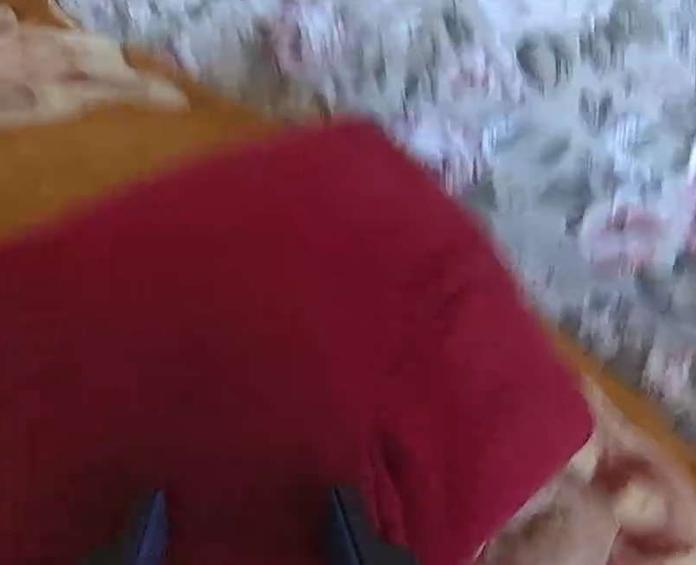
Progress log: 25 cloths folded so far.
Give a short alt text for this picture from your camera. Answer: Red cloth near floral fabric
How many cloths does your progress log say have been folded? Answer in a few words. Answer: 25 cloths
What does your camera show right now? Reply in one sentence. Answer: A blurry close view shows a red cloth lying on an orange-brown patterned surface, with a pale floral fabric behind it and two dark gripper tips at the bottom edge.
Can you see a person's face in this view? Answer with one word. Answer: No
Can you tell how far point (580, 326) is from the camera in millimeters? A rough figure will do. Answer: 363 millimeters
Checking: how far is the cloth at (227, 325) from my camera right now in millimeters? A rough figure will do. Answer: 144 millimeters
